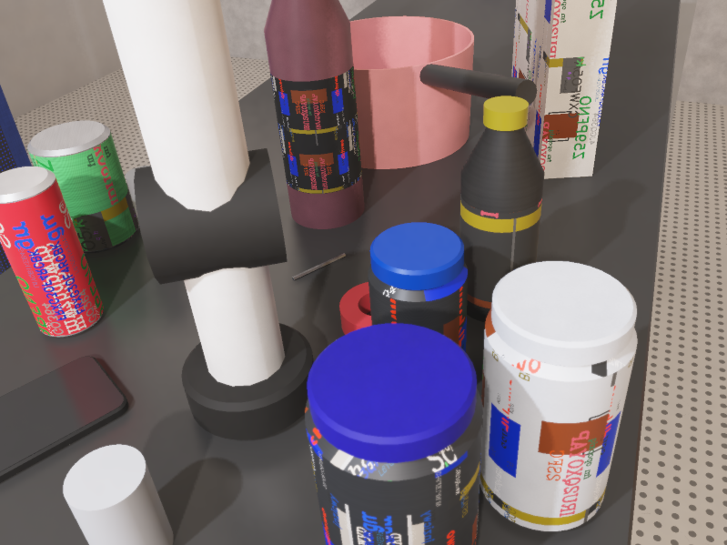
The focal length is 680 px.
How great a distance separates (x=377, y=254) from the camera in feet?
1.368

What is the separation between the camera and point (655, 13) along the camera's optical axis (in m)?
1.182

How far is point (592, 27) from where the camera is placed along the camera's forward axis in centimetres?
63.2

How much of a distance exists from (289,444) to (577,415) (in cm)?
20.2

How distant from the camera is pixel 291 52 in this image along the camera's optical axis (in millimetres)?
572

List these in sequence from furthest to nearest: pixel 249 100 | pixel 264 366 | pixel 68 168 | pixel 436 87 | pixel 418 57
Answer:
1. pixel 249 100
2. pixel 418 57
3. pixel 436 87
4. pixel 68 168
5. pixel 264 366

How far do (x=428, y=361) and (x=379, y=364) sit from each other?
2.1 cm

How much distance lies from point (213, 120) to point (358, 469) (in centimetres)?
18.5

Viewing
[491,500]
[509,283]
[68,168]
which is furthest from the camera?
[68,168]

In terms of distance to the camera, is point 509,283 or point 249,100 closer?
point 509,283

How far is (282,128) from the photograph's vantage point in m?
0.627

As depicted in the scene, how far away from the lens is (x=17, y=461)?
445mm

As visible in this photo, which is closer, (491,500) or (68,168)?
(491,500)

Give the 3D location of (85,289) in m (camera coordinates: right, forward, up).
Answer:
(-0.225, 0.550, -0.014)

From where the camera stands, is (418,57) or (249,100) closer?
(418,57)

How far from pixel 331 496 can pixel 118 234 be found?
17.75 inches

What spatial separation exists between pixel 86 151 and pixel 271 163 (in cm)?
23.9

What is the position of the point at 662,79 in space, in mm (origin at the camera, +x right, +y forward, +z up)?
(411, 930, 265)

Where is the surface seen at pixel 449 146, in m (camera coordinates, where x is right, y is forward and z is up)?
(0.099, 0.779, 0.145)

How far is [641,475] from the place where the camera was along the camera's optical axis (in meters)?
1.485

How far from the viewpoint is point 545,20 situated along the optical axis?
0.658 meters

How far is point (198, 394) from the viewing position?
447 millimetres

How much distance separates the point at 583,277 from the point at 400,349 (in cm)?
10.8
